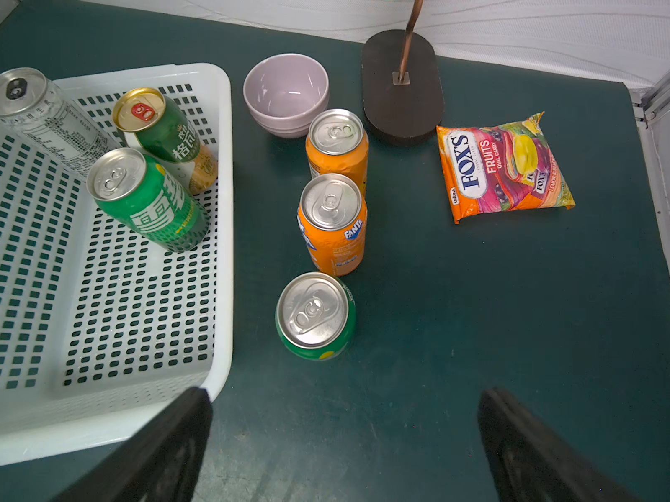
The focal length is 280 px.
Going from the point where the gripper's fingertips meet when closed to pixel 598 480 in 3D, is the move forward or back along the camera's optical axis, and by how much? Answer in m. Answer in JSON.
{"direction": "back", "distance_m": 0.037}

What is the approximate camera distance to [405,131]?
0.411 m

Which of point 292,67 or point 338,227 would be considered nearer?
point 338,227

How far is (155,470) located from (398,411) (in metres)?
0.276

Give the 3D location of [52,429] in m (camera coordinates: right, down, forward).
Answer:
(-0.202, 0.119, 0.205)

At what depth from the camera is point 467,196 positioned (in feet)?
1.205

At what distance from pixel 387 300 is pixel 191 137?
297mm

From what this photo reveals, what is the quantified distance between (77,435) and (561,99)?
0.704 metres

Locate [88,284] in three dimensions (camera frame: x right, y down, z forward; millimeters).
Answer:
(-304, 38, 351)

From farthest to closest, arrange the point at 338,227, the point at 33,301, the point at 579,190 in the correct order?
the point at 579,190 → the point at 33,301 → the point at 338,227

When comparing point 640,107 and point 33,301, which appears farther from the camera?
point 640,107

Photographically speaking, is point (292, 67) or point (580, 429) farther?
point (292, 67)

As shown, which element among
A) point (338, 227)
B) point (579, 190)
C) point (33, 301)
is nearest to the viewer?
point (338, 227)

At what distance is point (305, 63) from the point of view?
1.341 ft

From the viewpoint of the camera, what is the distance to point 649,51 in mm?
410

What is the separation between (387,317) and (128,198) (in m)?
0.290

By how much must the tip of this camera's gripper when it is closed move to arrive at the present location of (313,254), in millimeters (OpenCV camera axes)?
(-24, -46, 208)

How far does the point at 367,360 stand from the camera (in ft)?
1.048

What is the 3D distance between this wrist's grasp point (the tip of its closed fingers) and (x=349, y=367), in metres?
0.233

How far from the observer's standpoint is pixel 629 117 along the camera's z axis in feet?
1.445

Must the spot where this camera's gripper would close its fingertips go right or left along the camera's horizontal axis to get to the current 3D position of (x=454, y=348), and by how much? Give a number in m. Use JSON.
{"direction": "right", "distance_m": 0.135}

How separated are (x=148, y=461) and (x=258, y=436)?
0.860 ft

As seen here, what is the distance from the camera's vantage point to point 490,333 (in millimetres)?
328

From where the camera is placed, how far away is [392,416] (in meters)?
0.299

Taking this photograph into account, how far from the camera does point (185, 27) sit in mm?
541

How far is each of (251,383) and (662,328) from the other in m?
0.478

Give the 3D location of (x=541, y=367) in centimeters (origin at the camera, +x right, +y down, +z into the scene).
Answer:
(23.0, 12.1, 31.4)
